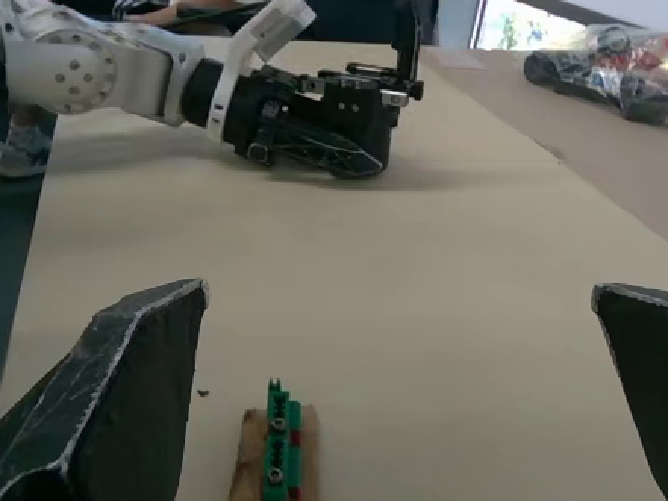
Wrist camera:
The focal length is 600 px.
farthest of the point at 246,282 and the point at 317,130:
The point at 317,130
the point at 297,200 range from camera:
15.3 inches
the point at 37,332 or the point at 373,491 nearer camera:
The point at 373,491
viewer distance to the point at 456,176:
17.5 inches
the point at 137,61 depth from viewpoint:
15.6 inches
